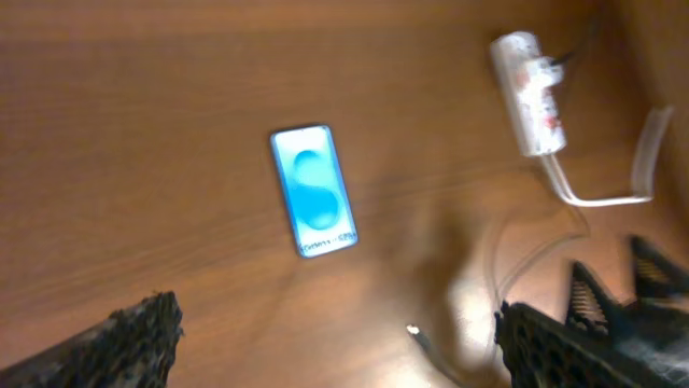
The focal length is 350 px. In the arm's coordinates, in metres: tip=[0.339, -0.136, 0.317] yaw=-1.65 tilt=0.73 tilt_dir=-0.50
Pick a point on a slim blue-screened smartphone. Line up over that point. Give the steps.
Slim blue-screened smartphone: at (319, 209)
Where the gripper would land: (244, 276)
Offset right in the picture ~ 0.087 m
Offset up in the picture ~ 0.083 m
Picture right, in the arm's axes = (cos(yaw), sin(yaw)) = (cos(-1.65), sin(-1.65)) = (-0.079, -0.997)
Picture up, in the arm's axes = (-sin(yaw), cos(yaw)) = (0.997, -0.079)
Move = offset right * picture right + offset up * picture up = 0.087 * (-0.079, -0.997) + 0.083 * (0.997, -0.079) = (0.076, -0.093) m
Target = tip + move = (0.339, -0.136) + (0.076, -0.093) = (0.415, -0.229) m
Length of the move = sqrt(0.076**2 + (-0.093)**2) = 0.120 m
Already lined up (within 0.02 m)? 0.120 >= 0.02, so no
